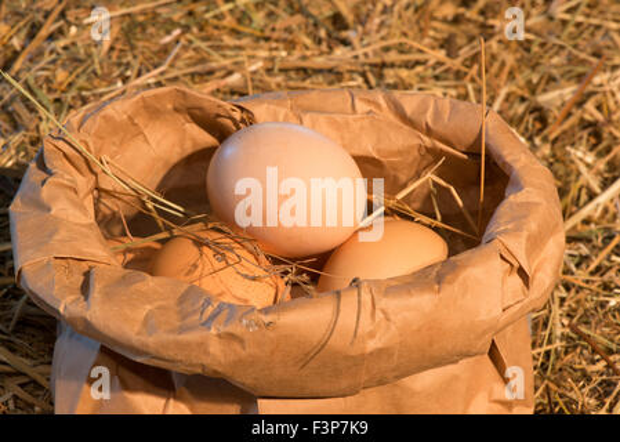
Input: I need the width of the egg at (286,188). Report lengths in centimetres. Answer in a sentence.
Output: I'd put it at 4.7cm.
